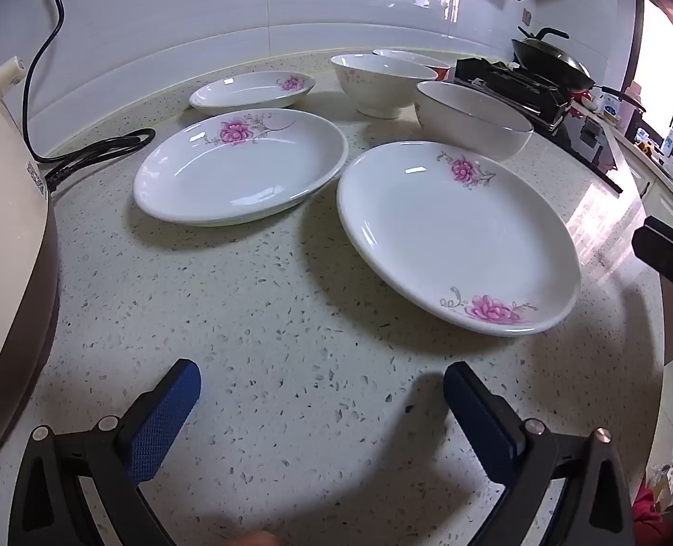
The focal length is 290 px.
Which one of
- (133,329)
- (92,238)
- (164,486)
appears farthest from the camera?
(92,238)

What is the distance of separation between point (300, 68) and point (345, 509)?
1.673 ft

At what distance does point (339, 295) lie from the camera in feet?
0.447

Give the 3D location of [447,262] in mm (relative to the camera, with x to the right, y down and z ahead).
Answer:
(58, -6, 144)

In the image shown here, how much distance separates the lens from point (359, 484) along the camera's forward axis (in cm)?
8.6

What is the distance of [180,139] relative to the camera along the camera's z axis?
0.623 feet

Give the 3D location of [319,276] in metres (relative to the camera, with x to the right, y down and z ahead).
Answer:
(-0.009, 0.002, 0.142)

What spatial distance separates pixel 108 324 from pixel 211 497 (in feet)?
0.335

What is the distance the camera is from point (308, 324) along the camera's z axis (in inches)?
4.96

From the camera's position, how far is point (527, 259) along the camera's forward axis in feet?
0.490

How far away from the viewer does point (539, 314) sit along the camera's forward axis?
0.111 m

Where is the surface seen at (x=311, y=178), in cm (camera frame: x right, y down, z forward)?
(-1.6, -6.1, 18.1)

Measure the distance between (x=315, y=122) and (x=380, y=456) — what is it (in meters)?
0.221

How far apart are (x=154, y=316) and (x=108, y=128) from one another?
0.949 feet

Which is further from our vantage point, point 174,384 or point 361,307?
point 361,307

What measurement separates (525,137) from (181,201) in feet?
0.833

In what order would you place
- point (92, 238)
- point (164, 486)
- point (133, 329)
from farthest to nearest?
1. point (92, 238)
2. point (133, 329)
3. point (164, 486)

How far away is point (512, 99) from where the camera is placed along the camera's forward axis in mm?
366

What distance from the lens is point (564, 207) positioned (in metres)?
0.204

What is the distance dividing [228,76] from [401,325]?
0.385 m

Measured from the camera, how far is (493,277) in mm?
140

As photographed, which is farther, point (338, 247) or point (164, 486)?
point (338, 247)

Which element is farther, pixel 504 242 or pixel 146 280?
pixel 504 242
